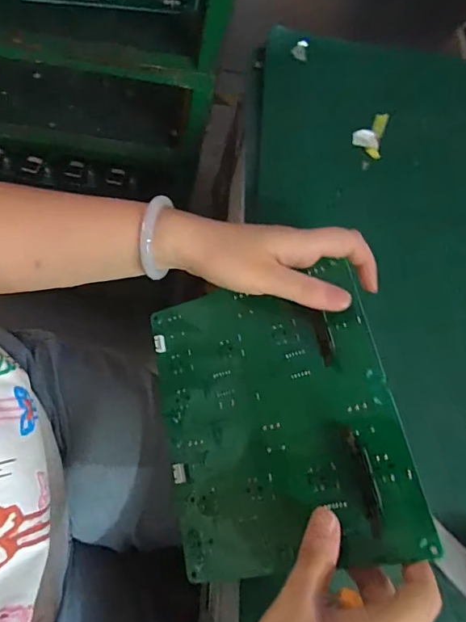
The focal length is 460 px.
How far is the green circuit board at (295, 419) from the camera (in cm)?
33.0
